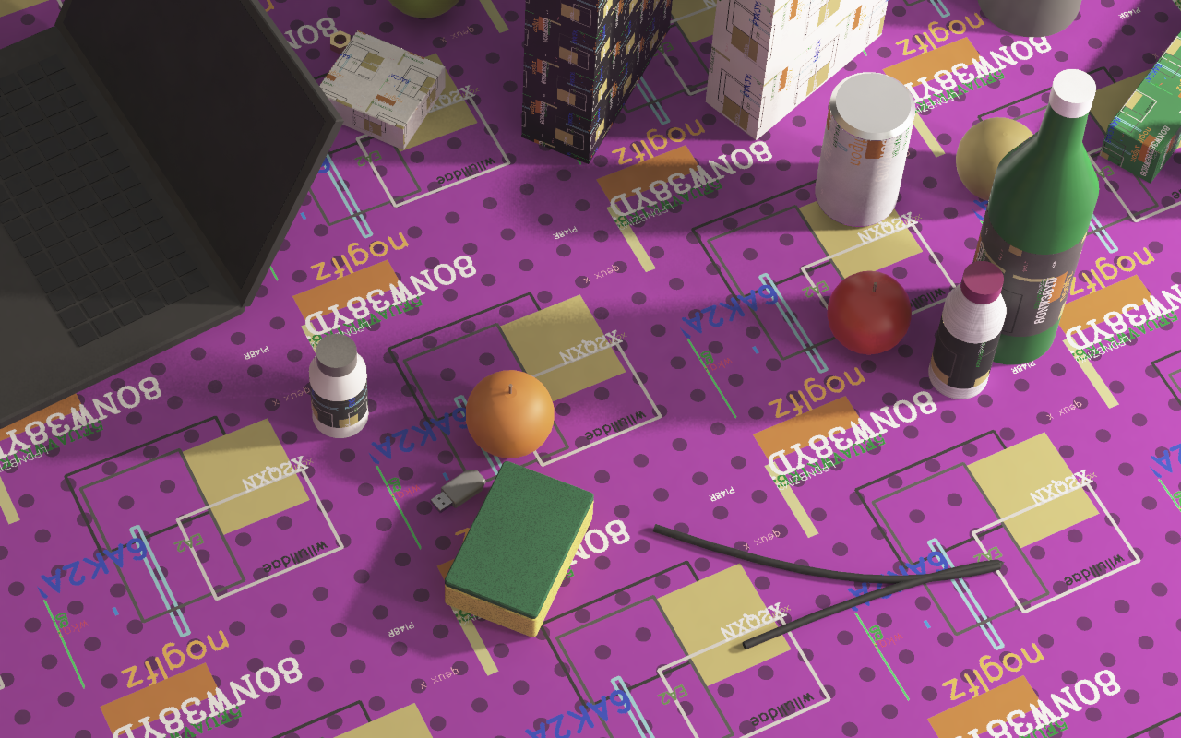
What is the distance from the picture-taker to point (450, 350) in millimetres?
2298

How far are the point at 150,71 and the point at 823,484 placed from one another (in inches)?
24.41

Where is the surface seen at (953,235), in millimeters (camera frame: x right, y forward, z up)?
(289, 2374, 106)

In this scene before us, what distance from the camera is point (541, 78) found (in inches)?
91.94

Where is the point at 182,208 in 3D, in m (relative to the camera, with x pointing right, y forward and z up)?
(-0.320, 2.341, 0.126)

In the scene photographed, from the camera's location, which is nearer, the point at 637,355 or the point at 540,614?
the point at 540,614

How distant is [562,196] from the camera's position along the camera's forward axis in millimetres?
2381

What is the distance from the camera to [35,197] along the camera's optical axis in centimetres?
234.5

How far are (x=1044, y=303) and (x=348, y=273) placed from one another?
0.539 metres

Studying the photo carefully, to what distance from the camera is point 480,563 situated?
215.9 centimetres

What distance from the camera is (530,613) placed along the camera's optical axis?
2139mm

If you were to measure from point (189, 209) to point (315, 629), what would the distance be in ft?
1.226

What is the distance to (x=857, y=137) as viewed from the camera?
7.468ft

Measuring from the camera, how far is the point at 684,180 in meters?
2.394

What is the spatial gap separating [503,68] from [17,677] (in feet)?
2.153

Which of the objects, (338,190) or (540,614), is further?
(338,190)

